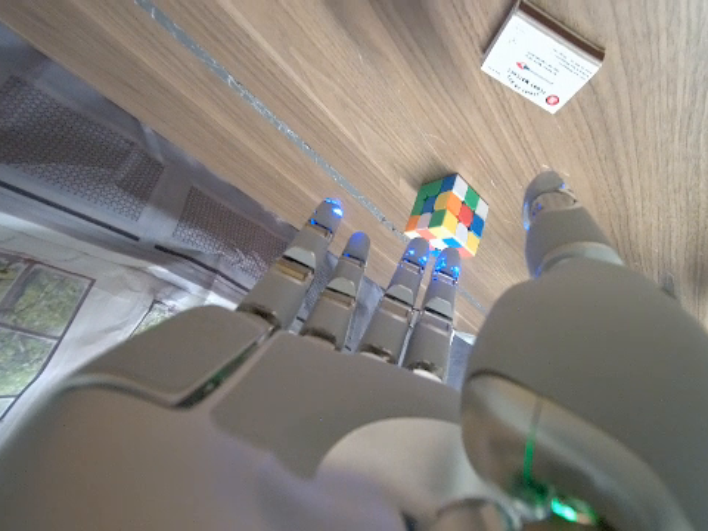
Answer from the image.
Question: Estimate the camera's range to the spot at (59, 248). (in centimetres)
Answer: The depth is 45.1 centimetres.

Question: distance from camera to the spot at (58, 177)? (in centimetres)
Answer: It's roughly 45.1 centimetres from the lens.

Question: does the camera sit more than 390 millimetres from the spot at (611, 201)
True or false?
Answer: False

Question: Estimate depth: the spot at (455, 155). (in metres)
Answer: 0.289 metres or so.

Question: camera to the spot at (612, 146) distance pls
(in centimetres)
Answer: 20.8 centimetres or so.

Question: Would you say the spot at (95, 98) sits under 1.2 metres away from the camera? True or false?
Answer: True

